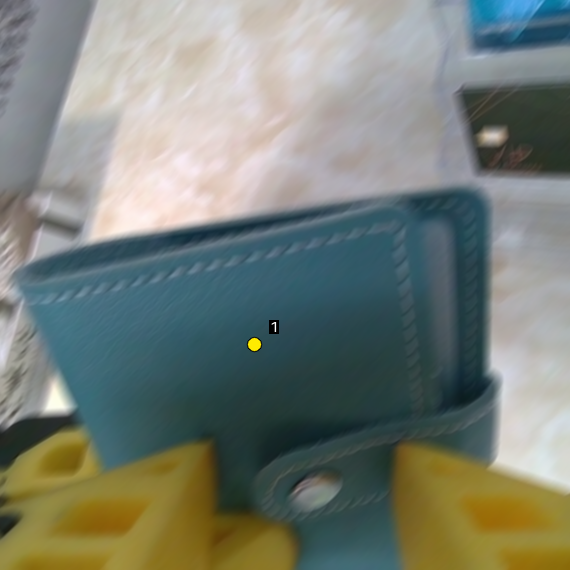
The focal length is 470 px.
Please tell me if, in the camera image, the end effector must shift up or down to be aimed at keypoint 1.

Up.

